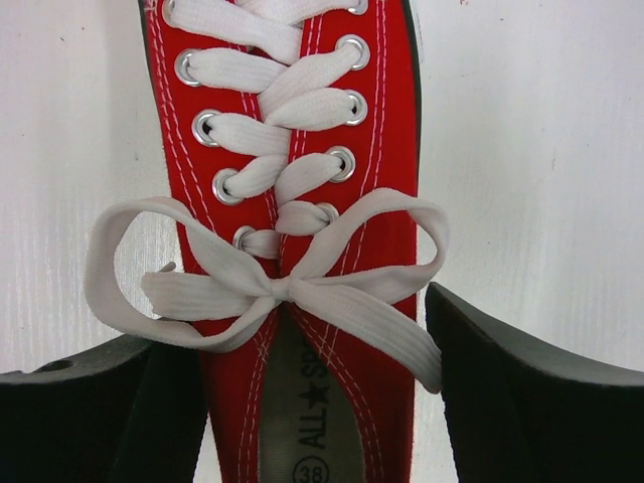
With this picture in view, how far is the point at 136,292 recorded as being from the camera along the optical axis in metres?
0.150

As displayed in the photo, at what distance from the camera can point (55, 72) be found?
5.63 inches

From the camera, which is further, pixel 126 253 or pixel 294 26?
pixel 126 253

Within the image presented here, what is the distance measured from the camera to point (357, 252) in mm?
100

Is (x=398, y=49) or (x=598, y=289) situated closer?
(x=398, y=49)

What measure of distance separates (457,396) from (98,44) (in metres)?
0.171

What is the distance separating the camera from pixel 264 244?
0.106m

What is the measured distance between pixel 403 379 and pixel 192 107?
0.090 metres

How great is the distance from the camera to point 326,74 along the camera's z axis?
105mm

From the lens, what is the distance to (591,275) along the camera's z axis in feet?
0.543

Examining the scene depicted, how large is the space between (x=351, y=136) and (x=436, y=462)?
140 mm

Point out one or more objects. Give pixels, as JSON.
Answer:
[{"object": "grey insole", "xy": [307, 424]}, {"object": "white lace bow", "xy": [273, 287]}]

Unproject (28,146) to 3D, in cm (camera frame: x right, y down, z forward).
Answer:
(-11.0, -3.6, 14.4)

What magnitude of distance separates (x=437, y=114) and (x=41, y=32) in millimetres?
150

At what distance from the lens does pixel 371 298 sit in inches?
3.48

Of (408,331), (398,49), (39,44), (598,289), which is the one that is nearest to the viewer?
(408,331)

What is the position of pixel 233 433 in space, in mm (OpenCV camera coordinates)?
(-24, 48, 99)

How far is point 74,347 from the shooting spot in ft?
0.490
